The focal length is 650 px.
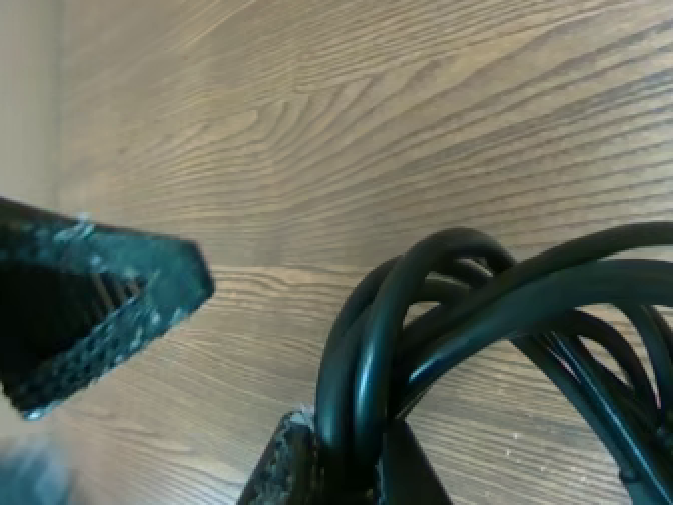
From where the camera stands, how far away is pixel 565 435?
311 mm

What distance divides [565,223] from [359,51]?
189 millimetres

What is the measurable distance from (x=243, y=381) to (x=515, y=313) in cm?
44.7

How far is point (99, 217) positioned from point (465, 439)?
1.804 ft

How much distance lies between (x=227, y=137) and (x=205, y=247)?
0.099m

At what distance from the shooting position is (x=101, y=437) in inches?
29.39

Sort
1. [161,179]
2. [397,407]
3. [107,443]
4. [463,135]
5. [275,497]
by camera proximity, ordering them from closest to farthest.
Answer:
[275,497], [397,407], [463,135], [161,179], [107,443]

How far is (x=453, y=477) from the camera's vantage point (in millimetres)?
364

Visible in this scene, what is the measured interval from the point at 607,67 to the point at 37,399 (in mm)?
265

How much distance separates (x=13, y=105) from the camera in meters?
0.847

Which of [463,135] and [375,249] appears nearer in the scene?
[463,135]

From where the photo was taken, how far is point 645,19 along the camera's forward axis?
0.277 m

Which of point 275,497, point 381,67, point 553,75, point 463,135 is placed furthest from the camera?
point 381,67

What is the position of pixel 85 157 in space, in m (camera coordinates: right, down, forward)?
(-0.305, -0.117, 0.799)

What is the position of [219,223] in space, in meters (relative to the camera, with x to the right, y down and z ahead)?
(-0.098, -0.025, 0.555)

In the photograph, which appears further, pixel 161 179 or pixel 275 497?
pixel 161 179

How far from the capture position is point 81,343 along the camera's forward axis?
17.2 cm

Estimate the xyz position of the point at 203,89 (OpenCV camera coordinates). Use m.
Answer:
(-0.118, -0.146, 0.579)

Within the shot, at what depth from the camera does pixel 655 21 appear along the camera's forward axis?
0.273 metres

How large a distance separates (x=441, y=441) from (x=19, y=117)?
73.0 centimetres

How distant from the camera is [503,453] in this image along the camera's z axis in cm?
33.8

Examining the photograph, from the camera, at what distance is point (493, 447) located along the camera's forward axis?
0.343 metres
